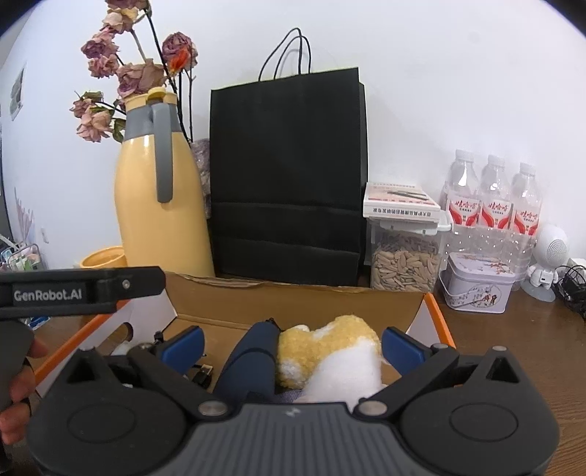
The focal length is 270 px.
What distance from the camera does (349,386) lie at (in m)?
0.160

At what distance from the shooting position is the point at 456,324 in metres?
0.317

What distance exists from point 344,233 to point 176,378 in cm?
34.6

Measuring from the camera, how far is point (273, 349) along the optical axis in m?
0.206

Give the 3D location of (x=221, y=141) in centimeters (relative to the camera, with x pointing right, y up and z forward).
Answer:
(-12.1, 20.2, 40.5)

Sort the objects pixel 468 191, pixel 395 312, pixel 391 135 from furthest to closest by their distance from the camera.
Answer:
pixel 391 135 → pixel 468 191 → pixel 395 312

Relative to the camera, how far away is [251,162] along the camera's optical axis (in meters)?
0.403

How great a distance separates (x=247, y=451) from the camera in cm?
4.2

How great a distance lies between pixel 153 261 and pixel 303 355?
9.94 inches

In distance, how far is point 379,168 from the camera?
0.444m

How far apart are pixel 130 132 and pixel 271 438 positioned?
1.328 feet

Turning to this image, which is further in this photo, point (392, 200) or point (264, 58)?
point (264, 58)

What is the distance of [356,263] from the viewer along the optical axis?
1.300ft

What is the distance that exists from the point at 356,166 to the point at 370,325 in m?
0.205

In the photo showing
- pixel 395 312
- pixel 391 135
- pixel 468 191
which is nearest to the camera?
pixel 395 312

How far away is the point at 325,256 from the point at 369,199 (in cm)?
12.1

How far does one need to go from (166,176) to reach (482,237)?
1.561 ft

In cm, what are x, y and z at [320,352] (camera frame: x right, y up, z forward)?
(2.0, -6.9, 20.4)

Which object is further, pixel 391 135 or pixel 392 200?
pixel 391 135

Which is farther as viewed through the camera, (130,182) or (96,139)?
(96,139)

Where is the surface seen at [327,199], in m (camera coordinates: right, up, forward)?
(0.047, 0.092, 0.379)

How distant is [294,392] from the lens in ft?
0.737

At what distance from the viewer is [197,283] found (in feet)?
1.043
